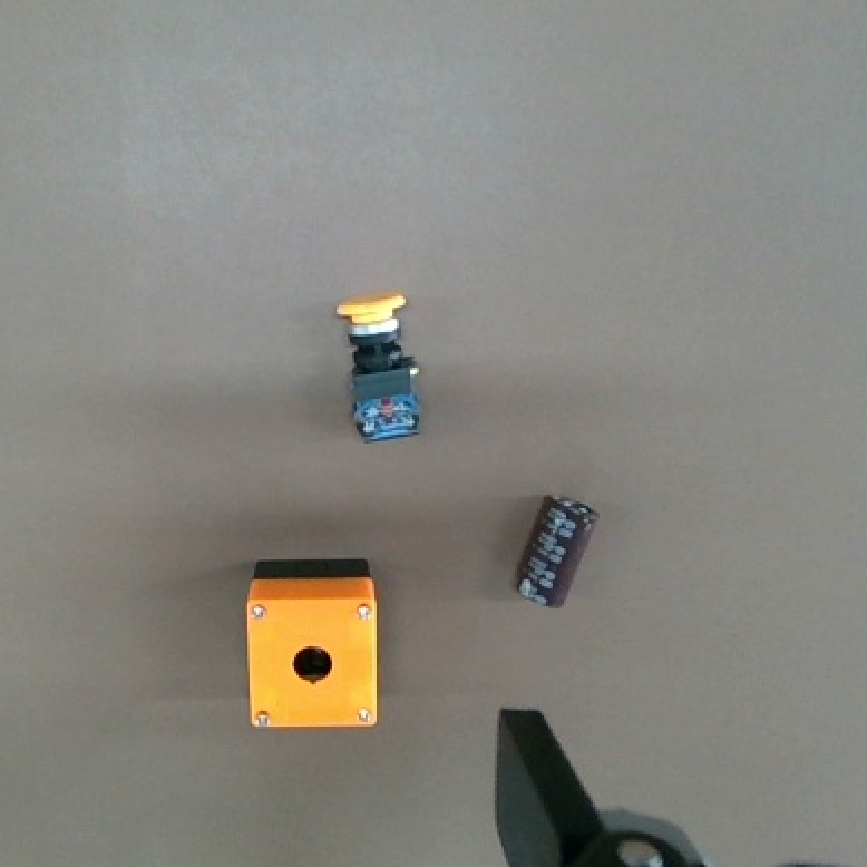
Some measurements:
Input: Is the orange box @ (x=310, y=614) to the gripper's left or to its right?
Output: Right.
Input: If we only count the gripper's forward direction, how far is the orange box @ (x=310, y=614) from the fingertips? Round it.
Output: Approximately 31 cm.
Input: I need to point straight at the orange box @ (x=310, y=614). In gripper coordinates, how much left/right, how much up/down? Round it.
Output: Right by 1 cm, down by 9 cm.
